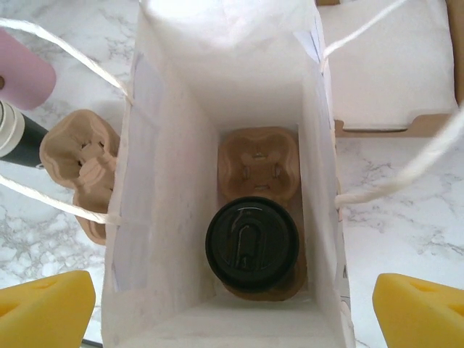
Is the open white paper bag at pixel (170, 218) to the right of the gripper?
no
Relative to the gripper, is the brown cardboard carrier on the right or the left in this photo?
right
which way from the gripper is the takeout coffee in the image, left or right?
right
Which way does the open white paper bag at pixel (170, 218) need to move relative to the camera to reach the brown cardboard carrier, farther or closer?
farther
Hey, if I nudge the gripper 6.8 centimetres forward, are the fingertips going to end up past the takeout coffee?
no
